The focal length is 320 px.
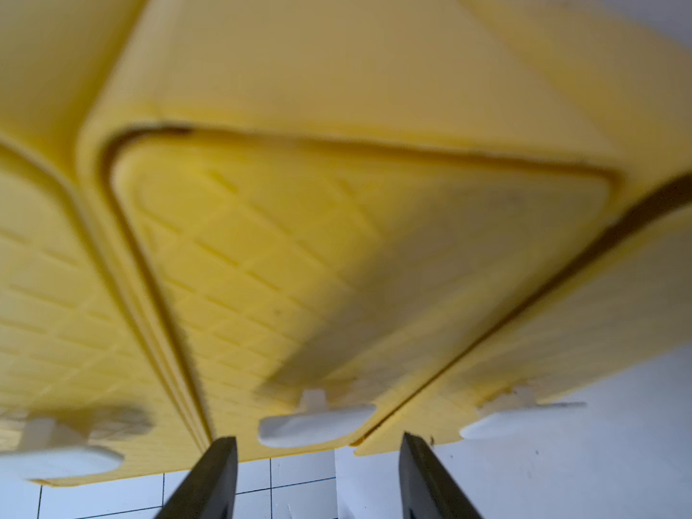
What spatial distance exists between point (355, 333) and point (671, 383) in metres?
0.112

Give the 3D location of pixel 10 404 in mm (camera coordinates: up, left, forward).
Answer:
(-33, 83, 71)

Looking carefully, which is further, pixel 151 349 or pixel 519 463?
pixel 519 463

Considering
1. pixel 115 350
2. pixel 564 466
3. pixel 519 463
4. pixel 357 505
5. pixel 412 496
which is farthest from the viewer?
pixel 357 505

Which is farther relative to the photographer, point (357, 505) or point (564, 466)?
point (357, 505)

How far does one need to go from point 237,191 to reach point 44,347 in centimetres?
5.2

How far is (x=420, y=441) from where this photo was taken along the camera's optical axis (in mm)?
88

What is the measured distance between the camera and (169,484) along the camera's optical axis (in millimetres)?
476

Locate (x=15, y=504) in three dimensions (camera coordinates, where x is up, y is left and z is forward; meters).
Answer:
(-0.330, 0.477, 0.413)

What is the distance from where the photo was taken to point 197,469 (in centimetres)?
7.4

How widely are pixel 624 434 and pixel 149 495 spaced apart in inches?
23.72

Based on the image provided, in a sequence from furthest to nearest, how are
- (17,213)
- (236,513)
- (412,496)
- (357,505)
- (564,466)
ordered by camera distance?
(236,513), (357,505), (564,466), (412,496), (17,213)

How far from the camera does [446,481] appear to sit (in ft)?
0.243

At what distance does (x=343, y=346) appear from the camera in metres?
0.073

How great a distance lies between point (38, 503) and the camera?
1.383 feet

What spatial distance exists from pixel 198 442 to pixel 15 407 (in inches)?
2.31

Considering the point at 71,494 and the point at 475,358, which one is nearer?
the point at 475,358

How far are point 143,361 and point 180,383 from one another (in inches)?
0.49

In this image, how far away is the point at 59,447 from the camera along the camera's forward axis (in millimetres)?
77

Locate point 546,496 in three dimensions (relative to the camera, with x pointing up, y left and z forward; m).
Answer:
(-0.101, -0.091, 0.153)

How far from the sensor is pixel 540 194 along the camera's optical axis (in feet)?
0.153

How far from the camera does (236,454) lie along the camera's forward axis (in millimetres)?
85

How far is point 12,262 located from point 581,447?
186mm
